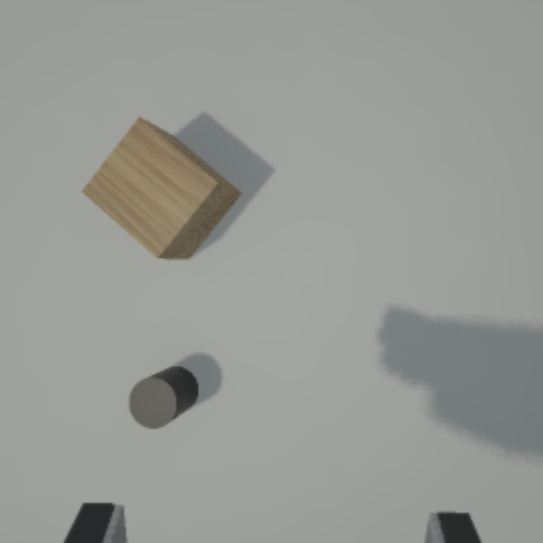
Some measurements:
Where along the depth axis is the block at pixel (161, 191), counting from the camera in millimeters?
207
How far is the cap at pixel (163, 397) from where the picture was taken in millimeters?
217
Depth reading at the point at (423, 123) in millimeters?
219
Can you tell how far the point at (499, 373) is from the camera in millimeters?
215
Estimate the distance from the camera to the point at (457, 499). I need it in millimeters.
219
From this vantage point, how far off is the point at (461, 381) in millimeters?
218
